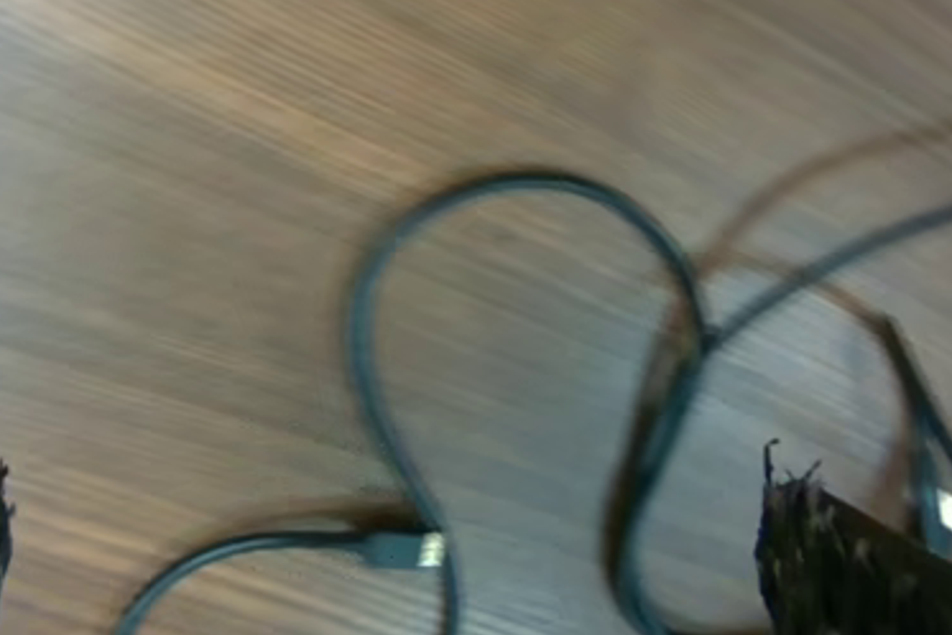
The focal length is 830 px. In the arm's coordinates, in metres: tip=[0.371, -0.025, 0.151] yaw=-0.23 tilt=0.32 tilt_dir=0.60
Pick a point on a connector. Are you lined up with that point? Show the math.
Connector: pixel (391, 549)
Going straight down, the gripper lands at: (276, 217)
Gap right in the picture ~ 0.036 m
Gap up in the picture ~ -0.118 m
Picture right, in the arm's axes = (cos(yaw), sin(yaw)) = (cos(-0.23), sin(-0.23)) = (0.974, -0.228)
Picture up, in the arm's axes = (-sin(yaw), cos(yaw)) = (0.228, 0.974)
Move = gap right * picture right + gap up * picture up = 0.036 * (0.974, -0.228) + (-0.118) * (0.228, 0.974) = (0.008, -0.123) m
New position = tip + move = (0.371, -0.025) + (0.008, -0.123) = (0.379, -0.148) m
Length of the move = sqrt(0.008**2 + (-0.123)**2) = 0.123 m
Lined up (within 0.02 m)? 0.123 >= 0.02, so no
